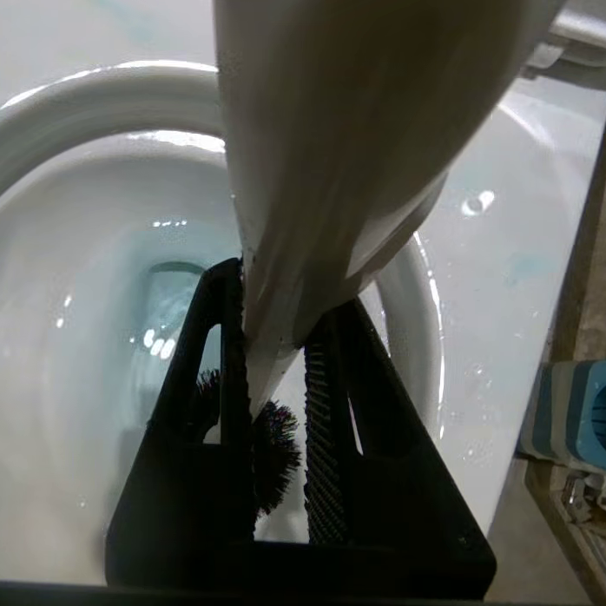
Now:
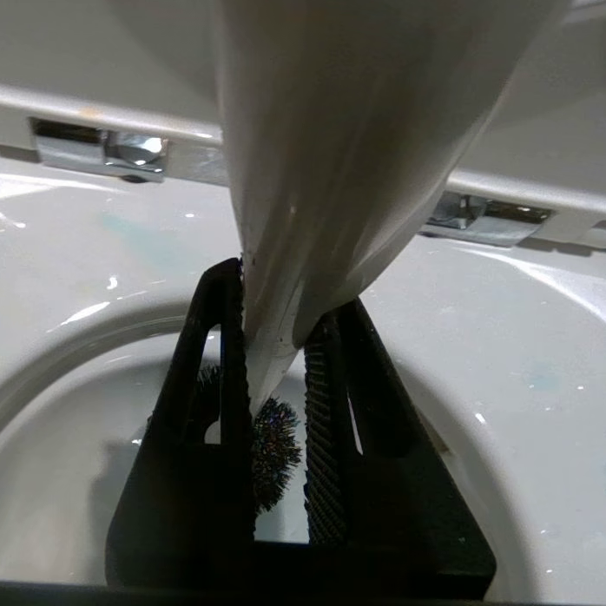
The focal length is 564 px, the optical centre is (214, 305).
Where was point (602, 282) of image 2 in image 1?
[541, 105]
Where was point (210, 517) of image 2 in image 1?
on the gripper
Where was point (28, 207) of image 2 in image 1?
out of view
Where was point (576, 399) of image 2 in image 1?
[497, 201]
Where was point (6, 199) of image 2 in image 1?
out of view
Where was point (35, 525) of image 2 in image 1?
[25, 294]
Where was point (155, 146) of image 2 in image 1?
out of view
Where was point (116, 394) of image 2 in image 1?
[103, 184]
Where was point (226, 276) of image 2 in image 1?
on the gripper
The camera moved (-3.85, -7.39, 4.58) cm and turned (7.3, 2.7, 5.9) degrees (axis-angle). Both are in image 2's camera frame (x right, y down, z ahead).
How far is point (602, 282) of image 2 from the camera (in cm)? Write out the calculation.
In image 1: (541, 105)
Lens distortion: too large to triangulate
Depth ≈ 27.1 cm
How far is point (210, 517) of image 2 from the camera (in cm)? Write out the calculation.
In image 1: it moves with the camera, so can't triangulate
Depth ≈ 7.3 cm
